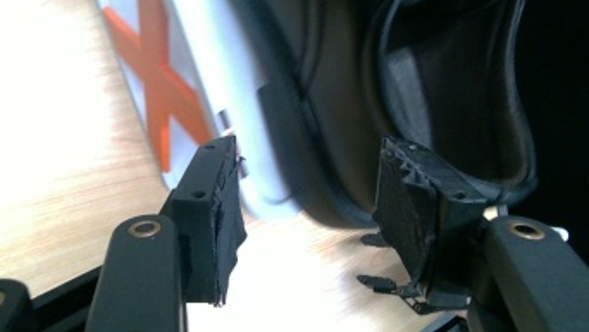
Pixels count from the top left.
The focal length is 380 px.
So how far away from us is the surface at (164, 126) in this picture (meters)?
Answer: 0.273 meters.
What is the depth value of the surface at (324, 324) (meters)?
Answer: 0.437 meters.
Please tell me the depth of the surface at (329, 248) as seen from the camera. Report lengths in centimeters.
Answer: 43.8 centimeters.
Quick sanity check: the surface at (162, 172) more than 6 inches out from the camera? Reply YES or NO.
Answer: YES.
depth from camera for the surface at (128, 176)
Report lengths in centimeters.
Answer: 31.8 centimeters.
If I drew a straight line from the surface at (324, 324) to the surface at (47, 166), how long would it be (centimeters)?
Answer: 33.2 centimeters.
